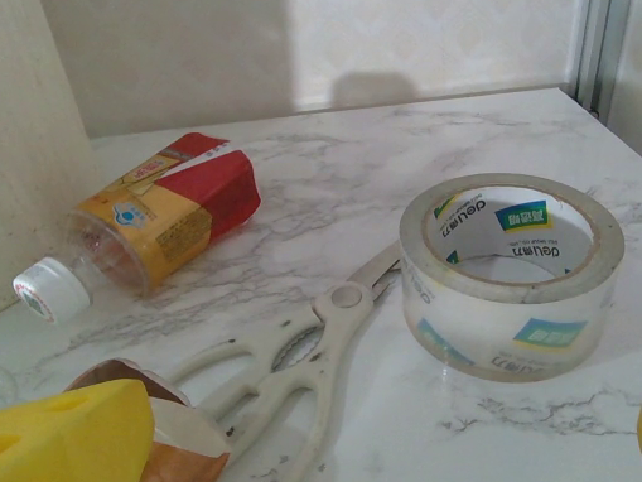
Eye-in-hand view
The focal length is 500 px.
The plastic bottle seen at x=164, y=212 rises 6 centimeters from the tabletop.
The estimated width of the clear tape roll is 9 centimeters.
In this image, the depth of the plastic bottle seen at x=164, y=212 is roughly 26 centimeters.
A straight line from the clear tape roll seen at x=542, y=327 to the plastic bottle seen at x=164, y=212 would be 20 centimeters long.
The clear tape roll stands 5 centimeters high.
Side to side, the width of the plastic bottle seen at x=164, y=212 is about 5 centimeters.
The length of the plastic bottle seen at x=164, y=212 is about 13 centimeters.
